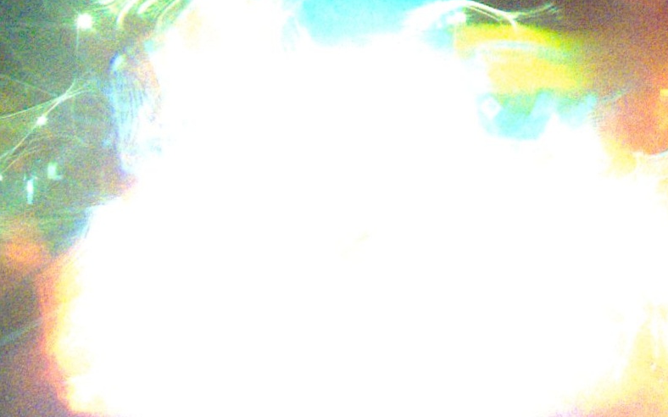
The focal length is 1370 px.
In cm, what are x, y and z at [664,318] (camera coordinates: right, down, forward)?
(241, 76, 987)

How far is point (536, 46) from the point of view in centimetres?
4951

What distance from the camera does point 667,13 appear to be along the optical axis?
48.3m

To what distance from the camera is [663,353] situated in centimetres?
1047

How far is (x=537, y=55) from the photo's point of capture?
4951cm

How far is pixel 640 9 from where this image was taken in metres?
48.7

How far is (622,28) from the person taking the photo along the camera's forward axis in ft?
160

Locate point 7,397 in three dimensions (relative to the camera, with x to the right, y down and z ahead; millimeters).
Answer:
(-2239, 1233, 9606)

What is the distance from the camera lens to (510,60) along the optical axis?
49.5 metres

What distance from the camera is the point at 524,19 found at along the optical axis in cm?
4936

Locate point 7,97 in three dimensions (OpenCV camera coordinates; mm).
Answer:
(-13078, -4296, 55841)

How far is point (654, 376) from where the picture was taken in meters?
10.3
